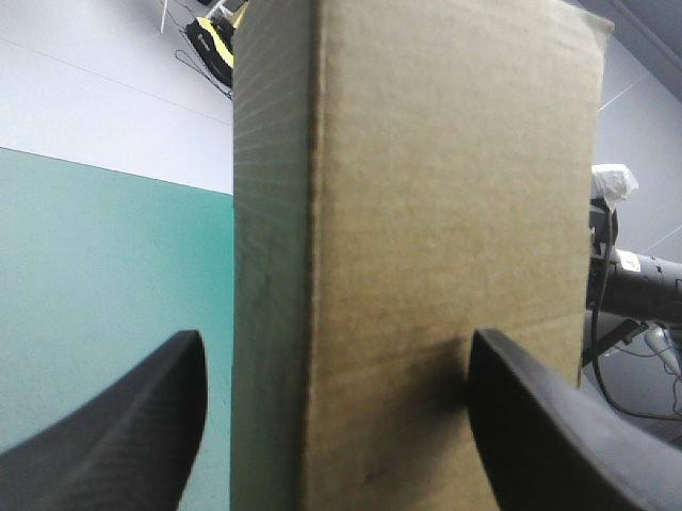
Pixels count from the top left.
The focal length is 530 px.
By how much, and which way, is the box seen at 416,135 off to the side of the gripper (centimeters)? right 1.5
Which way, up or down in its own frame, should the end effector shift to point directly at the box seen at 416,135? up
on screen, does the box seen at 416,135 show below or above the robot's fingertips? above
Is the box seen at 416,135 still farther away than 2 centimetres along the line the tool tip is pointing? no
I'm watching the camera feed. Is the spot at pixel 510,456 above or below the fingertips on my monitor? below
